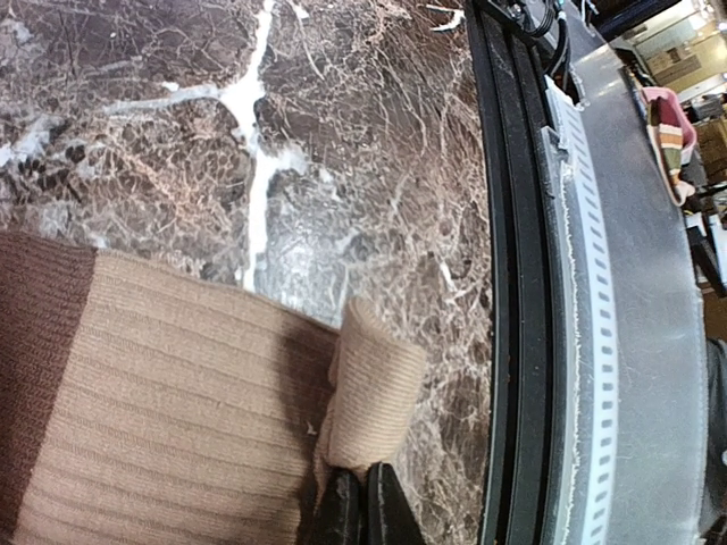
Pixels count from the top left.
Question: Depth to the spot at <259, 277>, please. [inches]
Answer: 4.1 in

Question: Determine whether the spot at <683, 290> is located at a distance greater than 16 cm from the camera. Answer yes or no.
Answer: yes

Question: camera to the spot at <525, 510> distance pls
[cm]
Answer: 13.7 cm

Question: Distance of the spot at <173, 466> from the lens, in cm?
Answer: 7.7 cm

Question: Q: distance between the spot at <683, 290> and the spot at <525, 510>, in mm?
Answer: 402 mm

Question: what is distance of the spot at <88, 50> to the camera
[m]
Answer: 0.087 m

